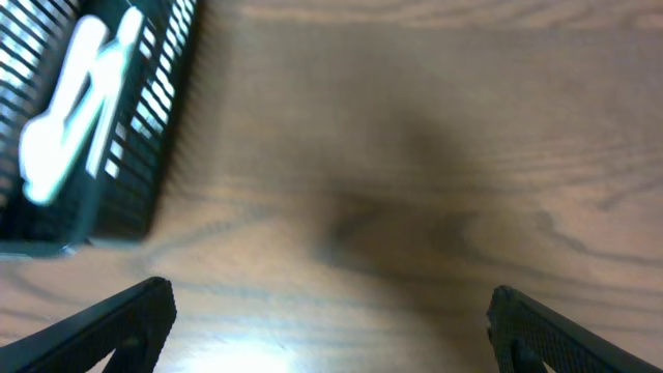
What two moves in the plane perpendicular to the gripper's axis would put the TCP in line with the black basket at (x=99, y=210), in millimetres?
136 left and 25 down
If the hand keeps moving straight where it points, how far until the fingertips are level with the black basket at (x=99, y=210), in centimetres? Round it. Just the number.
10
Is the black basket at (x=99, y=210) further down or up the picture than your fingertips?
up
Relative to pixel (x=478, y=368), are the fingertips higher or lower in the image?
higher
